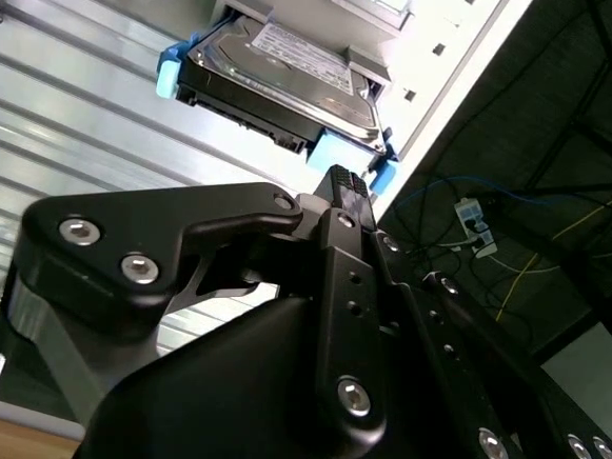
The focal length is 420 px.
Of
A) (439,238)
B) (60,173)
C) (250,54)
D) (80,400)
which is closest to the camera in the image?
(80,400)

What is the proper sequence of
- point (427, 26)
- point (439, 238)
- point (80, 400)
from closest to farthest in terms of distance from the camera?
point (80, 400)
point (427, 26)
point (439, 238)

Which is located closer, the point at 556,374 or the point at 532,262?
the point at 532,262

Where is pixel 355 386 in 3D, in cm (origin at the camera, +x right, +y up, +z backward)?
(0.8, -2.6, -6.8)

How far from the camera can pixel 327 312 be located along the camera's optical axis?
8.0cm

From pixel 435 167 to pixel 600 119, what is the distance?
467 millimetres

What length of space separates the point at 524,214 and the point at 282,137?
1340 millimetres

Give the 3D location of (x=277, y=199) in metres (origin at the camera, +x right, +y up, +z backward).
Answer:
(-0.008, 0.008, -0.116)

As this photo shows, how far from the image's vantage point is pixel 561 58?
3.499 feet

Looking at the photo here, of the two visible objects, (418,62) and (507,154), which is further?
(507,154)

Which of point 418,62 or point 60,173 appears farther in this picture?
point 60,173

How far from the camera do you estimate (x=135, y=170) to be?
38.6 centimetres

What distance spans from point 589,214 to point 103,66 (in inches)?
57.60

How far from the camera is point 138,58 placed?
1.077 feet

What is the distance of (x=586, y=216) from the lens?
1320 mm

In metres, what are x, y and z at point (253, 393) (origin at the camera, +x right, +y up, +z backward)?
(-0.008, -0.026, -0.067)

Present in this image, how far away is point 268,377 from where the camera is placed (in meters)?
0.071

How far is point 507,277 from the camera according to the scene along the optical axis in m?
1.482

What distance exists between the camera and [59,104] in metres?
0.353

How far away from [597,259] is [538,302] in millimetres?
255

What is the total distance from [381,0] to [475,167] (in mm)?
1089

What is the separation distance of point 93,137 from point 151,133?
0.053 metres

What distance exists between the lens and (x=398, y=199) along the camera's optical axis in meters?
1.345
